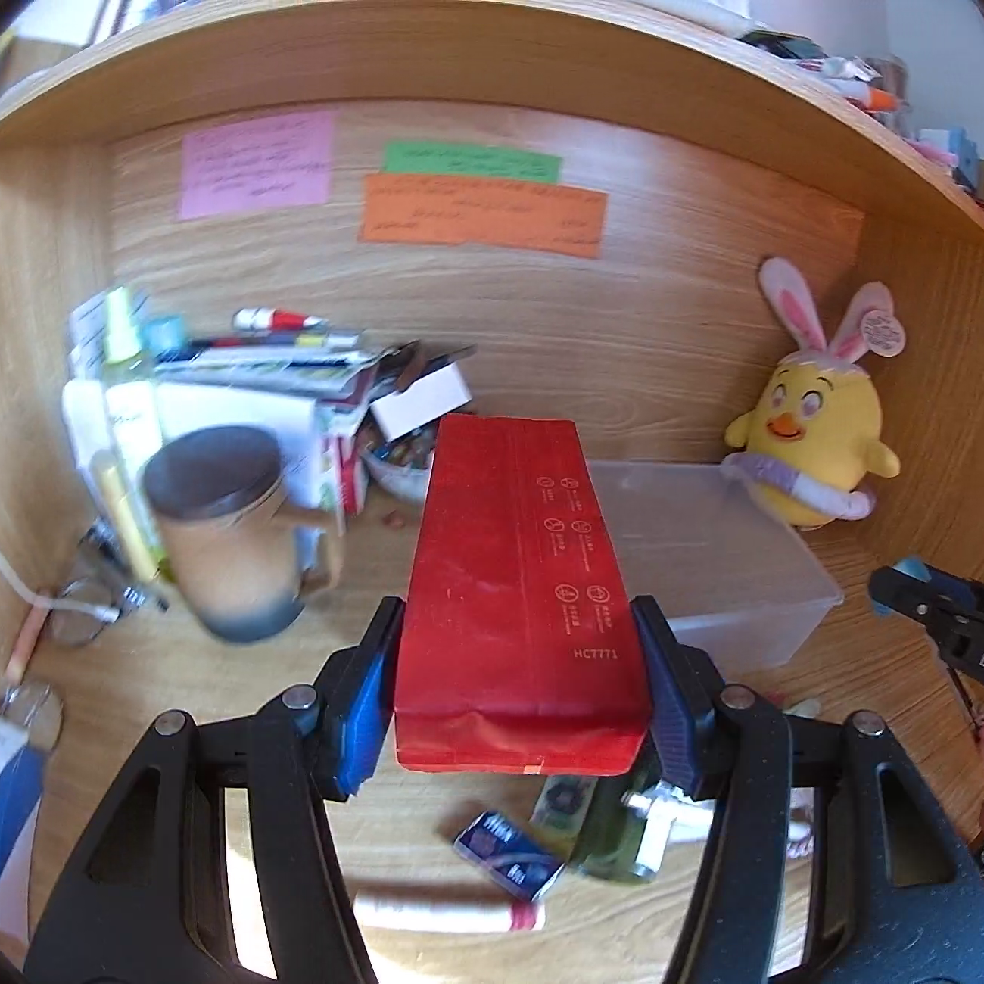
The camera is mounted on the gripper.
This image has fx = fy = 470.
true width of the red box at pixel column 521, row 671	5.3 cm.
